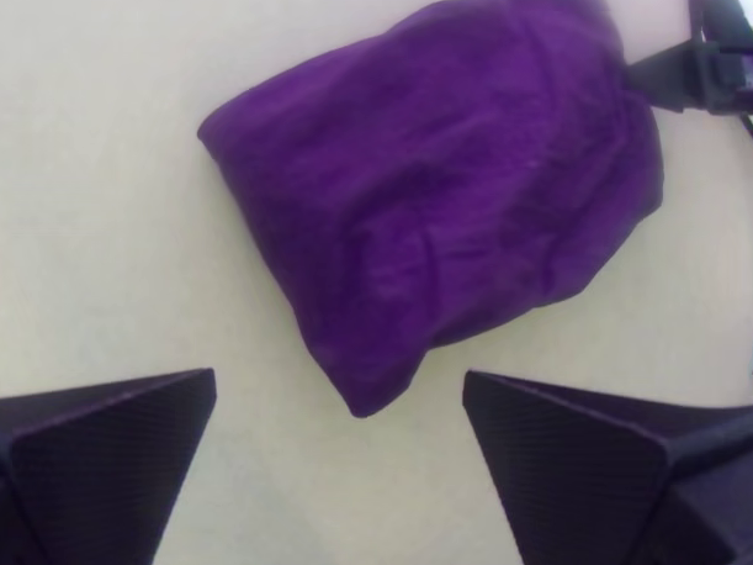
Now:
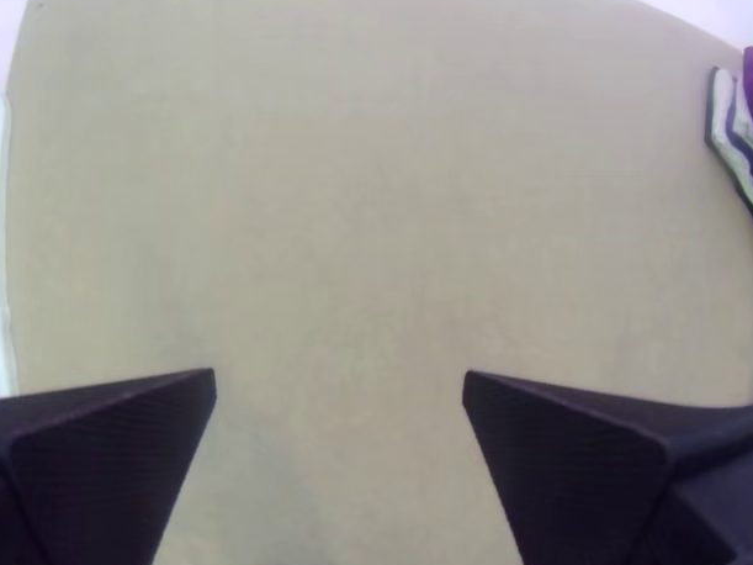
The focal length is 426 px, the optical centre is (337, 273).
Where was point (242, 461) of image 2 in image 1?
[212, 487]
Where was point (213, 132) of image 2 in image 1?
[113, 85]
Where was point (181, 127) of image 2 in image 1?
[74, 87]
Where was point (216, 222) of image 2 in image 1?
[128, 198]
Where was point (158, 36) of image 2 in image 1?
out of view
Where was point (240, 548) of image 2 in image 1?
out of view
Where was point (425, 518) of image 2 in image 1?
[438, 512]
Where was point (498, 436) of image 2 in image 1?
on the gripper
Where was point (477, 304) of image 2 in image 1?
hidden
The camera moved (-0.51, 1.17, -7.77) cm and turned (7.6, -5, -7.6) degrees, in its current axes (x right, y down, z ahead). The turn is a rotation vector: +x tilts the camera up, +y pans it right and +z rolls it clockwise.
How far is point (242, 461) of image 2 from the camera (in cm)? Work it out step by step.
In image 1: (212, 487)
Lens distortion: too large to triangulate
Depth by eye ≈ 31.3 cm
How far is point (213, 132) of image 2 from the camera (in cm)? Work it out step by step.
In image 1: (113, 85)
Lens distortion: too large to triangulate
Depth by eye ≈ 33.2 cm
